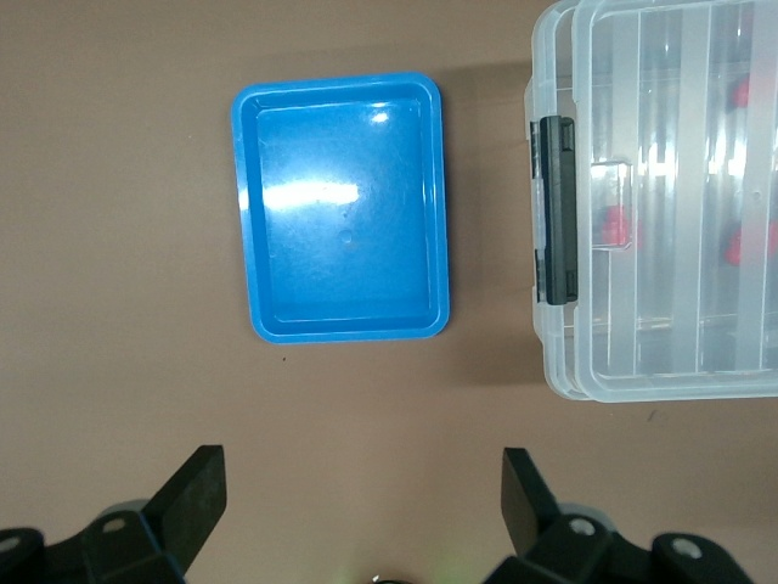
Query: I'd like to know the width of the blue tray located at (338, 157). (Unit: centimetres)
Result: 26.4 cm.
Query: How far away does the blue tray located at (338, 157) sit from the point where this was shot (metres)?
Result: 0.618 m.
